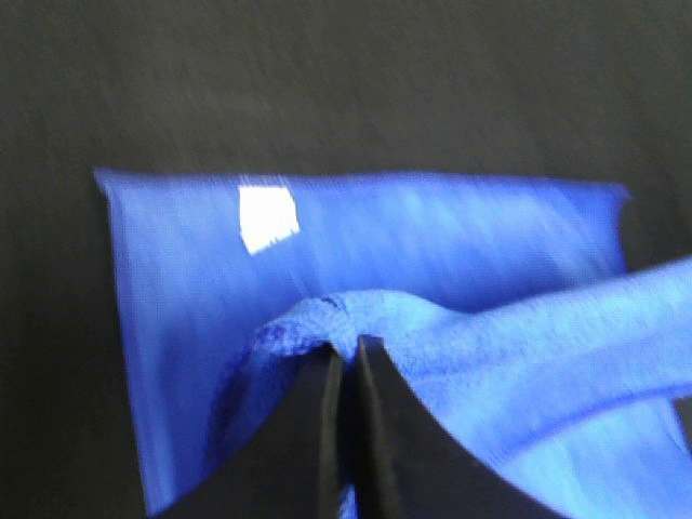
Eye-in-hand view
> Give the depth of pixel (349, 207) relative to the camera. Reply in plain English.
27.7 centimeters from the camera.
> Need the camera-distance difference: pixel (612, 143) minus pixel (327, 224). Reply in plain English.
15.8 centimeters, approximately.
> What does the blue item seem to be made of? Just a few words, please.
Soft woven fabric
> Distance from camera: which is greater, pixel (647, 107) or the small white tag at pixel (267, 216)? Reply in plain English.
Probably pixel (647, 107).
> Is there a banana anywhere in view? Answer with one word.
No
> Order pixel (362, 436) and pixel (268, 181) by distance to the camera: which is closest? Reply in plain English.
The nearer one is pixel (362, 436).
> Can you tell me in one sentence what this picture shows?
A dark gripper is pinching a piece of blue cloth that has a small white tag, against a dark background.
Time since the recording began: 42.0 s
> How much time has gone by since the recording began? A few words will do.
42.0 seconds
